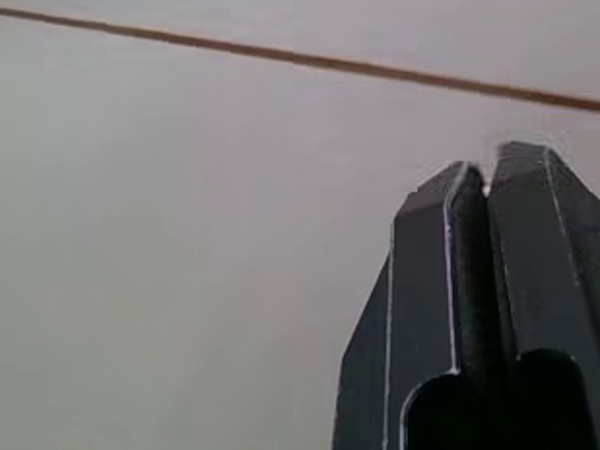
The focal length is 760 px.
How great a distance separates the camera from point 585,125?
131mm

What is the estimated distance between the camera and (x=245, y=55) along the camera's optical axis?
0.628 ft

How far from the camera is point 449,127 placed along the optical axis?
14.6 cm

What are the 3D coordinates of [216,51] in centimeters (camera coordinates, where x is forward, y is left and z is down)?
(19.7, 2.1, -4.4)

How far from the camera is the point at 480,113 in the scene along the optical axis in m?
0.144

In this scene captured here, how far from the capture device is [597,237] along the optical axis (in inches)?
2.79

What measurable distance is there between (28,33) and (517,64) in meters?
0.156

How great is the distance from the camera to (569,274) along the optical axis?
0.066 m

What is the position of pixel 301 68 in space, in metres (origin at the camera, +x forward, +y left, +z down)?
(0.179, -0.001, -0.036)

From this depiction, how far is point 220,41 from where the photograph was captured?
199 millimetres

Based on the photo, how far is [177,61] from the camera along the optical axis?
20.2cm

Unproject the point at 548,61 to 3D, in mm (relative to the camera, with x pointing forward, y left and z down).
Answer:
(145, -49, -32)

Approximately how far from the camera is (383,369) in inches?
2.72
